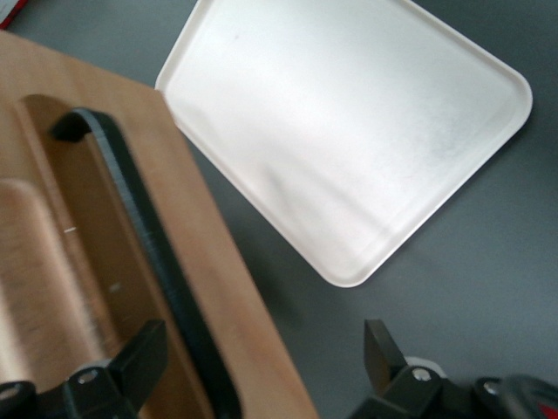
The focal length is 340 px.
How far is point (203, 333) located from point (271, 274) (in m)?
0.27

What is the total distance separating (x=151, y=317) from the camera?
0.577 feet

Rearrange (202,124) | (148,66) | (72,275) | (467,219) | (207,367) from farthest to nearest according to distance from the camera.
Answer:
1. (148,66)
2. (202,124)
3. (467,219)
4. (72,275)
5. (207,367)

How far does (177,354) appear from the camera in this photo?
0.504 ft

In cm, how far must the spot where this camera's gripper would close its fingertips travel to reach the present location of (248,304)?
6.5

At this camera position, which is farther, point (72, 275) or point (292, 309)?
point (292, 309)

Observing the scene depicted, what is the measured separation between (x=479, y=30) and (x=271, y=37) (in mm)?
218

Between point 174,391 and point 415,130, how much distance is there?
0.31 m

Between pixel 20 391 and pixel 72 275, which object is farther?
pixel 72 275

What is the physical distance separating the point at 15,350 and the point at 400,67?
374 millimetres

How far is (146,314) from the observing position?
7.07 inches

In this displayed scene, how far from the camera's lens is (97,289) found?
0.639ft

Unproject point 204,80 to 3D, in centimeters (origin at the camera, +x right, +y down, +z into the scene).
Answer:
(-10.3, -16.9, 43.9)

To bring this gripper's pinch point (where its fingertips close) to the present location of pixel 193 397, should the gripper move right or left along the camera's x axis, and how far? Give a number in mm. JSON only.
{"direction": "left", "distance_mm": 31}

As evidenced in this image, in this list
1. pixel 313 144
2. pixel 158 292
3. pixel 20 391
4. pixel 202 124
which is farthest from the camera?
pixel 202 124

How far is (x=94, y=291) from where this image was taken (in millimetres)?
194

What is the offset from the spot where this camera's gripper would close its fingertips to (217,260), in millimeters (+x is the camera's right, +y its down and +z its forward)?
(-33, -20, 65)

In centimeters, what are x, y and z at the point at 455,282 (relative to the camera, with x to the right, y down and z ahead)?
(17.5, 7.3, 33.9)

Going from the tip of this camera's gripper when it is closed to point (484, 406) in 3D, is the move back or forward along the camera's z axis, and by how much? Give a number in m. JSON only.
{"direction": "back", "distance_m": 0.071}

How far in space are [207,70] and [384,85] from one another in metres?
0.23

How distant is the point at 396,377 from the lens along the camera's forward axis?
0.10m

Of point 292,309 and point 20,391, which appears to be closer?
point 20,391

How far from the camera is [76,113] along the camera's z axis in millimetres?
183

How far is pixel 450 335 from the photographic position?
0.34 metres

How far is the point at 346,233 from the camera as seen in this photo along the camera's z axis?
37.8cm

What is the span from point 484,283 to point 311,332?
0.20 meters

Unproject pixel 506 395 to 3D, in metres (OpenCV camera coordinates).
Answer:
(0.057, 0.047, 0.084)
